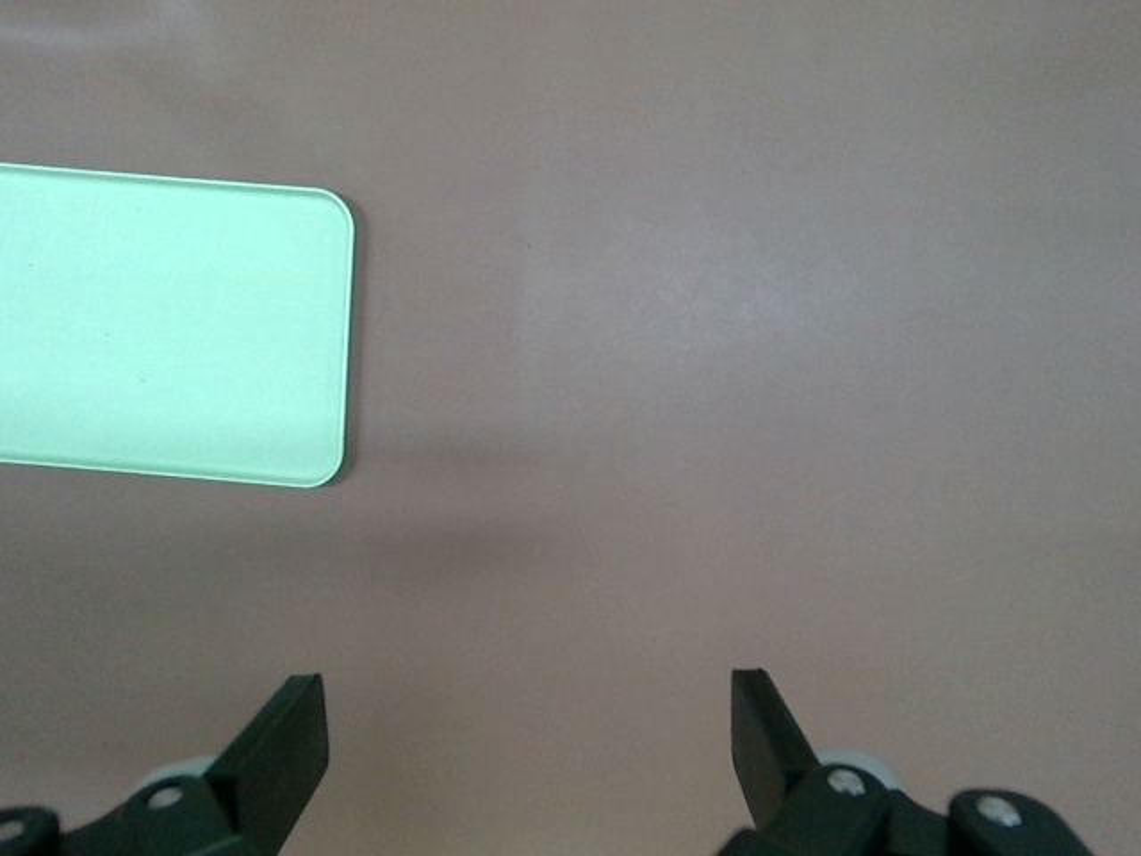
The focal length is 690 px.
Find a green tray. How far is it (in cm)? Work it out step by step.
Location: (175, 307)
Edges: (159, 473), (182, 178)
Apparent size = √((182 − 159)² + (473 − 178)²) = 296 px
Real size ≈ 26.8 cm
Distance from the camera = focal length × real size ÷ apparent size = 690 × 26.8 ÷ 296 = 62.5 cm
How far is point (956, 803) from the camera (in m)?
0.097
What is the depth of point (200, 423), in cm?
62.8
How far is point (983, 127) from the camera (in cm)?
58.9
